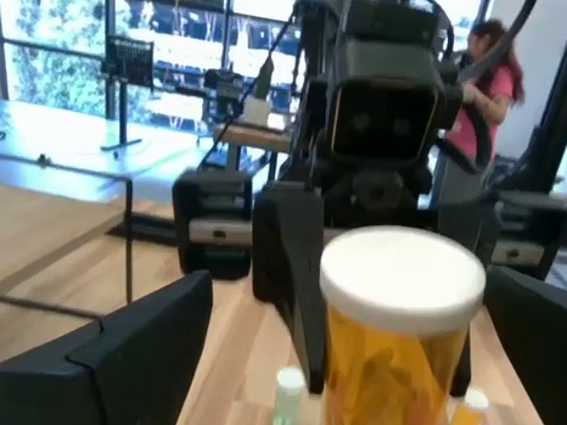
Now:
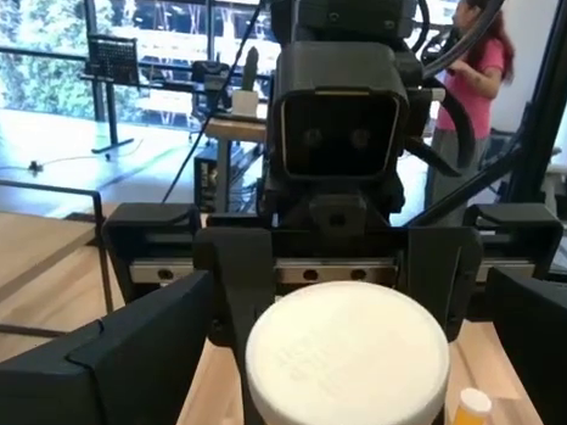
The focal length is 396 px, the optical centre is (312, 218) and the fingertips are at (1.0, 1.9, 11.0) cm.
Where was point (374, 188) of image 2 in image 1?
[408, 172]
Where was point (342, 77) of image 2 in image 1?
[392, 71]
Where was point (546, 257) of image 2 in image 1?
[553, 245]
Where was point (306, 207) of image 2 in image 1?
[348, 182]
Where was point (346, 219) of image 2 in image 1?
[384, 195]
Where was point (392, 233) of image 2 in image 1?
[418, 214]
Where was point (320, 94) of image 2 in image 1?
[372, 84]
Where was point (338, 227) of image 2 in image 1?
[377, 201]
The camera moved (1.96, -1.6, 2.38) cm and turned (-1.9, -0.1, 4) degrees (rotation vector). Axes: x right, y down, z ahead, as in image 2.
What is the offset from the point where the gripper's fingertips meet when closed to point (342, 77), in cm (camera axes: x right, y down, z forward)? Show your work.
Match in image 1: (392, 71)
Lens distortion: small
With the camera's turn undone = (392, 71) rotated by (1.9, 0.1, -4) degrees = (383, 50)
Disparity in x = 383 − 342 = 41 px
Pixels from centre = 383 − 312 = 71 px
Depth = (focal length × move right − pixels from centre × move ahead) / disparity = (396 × 1.96 − 71 × 2.38) / 41 = (776.16 − 168.98) / 41 = 607.18 / 41 = 14.8 cm
Right of the camera = (x − centre x) × depth / focal length = (342 − 312) × 14.8 / 396 = 1.1 cm
Down from the camera = (y − centre y) × depth / focal length = (77 − 218) × 14.8 / 396 = -5.3 cm
From the fingertips = (right, down, depth) − fingertips = (1.1, -5.3, 14.8) − (1.0, 1.9, 11.0) = (0.1, -7.2, 3.8) cm
Between the fingers? no
